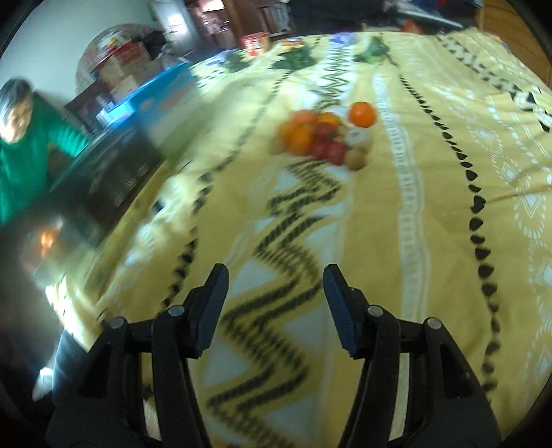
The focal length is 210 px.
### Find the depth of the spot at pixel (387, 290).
13.6 centimetres.

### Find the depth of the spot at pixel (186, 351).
6.0 centimetres.

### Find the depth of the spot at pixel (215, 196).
23.5 centimetres.

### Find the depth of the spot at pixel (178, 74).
28.9 centimetres.

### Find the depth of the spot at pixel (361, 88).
32.8 centimetres.

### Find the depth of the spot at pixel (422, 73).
33.5 centimetres.

